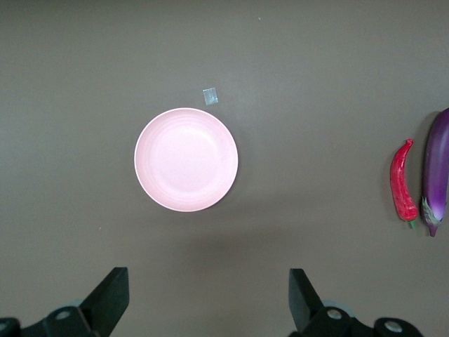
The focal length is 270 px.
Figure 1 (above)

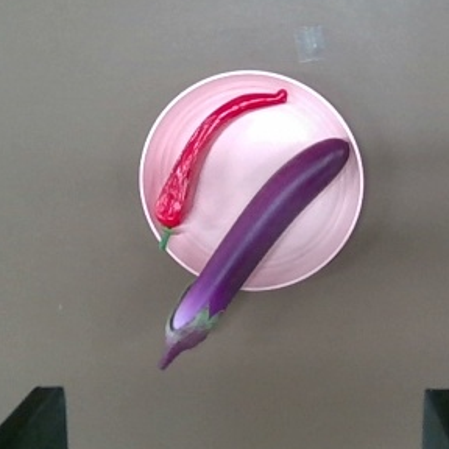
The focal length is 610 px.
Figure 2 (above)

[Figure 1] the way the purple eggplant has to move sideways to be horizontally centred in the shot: left.
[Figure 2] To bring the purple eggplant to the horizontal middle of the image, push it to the left.
